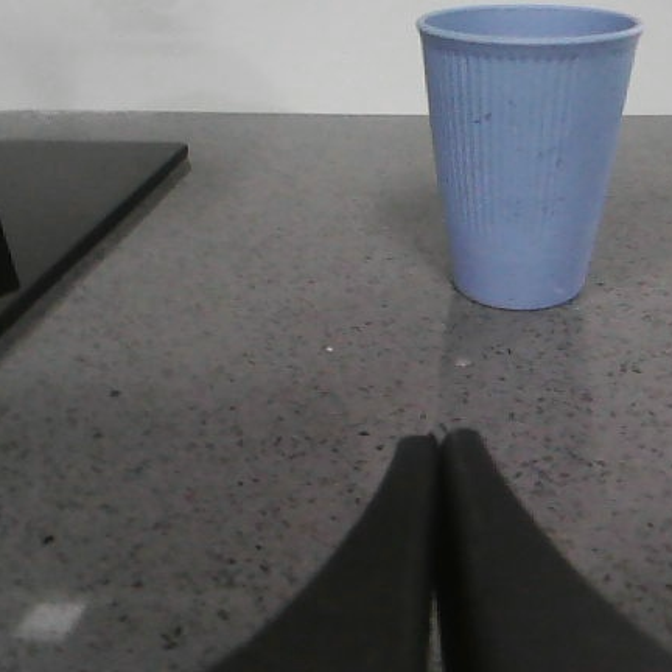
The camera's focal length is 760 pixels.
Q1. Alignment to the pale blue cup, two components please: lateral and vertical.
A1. 28 millimetres right, 19 millimetres up

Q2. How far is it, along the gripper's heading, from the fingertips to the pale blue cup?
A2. ~169 millimetres

